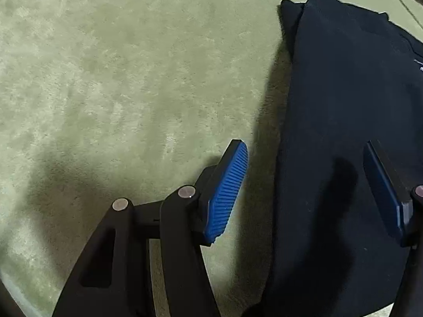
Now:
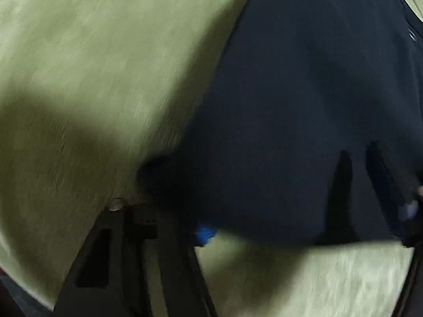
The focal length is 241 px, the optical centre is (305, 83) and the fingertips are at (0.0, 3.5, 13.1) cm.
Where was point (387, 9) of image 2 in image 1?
[395, 58]
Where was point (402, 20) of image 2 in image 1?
[410, 59]
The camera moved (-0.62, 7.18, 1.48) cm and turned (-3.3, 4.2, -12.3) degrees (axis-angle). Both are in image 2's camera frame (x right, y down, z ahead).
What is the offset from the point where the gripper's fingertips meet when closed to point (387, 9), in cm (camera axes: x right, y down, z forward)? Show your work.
Same point in image 1: (395, 58)
Lens distortion: too large to triangulate
Depth ≈ 28.4 cm
Right of the camera ≈ 10.5 cm
Down from the camera ≈ -9.5 cm
From the fingertips = (right, down, depth) - fingertips = (10.5, -9.5, 28.4) - (0.0, 3.5, 13.1) = (10.5, -13.0, 15.3) cm
Would the fingertips close on that exact spot? no
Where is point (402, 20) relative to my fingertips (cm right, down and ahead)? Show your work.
Same point in image 1: (410, 59)
Lens distortion: too large to triangulate
Depth ≈ 31.8 cm
Right of the camera ≈ 14.0 cm
Down from the camera ≈ -9.1 cm
From the fingertips = (right, down, depth) - fingertips = (14.0, -9.1, 31.8) - (0.0, 3.5, 13.1) = (14.0, -12.6, 18.7) cm
Would the fingertips close on that exact spot? no
